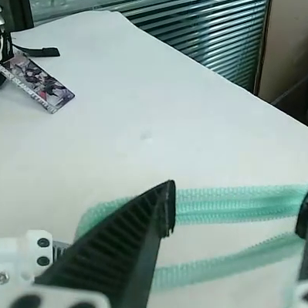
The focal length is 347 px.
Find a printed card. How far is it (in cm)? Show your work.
Position in the image: (35, 84)
Endpoints: (9, 60), (64, 105)
Apparent size = sqrt((64 - 9)**2 + (105 - 60)**2) = 71 px
True size ~ 9.5 cm
Depth = focal length * true size / apparent size = 347 * 9.5 / 71 = 46.4 cm
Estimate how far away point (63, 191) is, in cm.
37.3
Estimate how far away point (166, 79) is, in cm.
55.3
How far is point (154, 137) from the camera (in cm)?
45.2
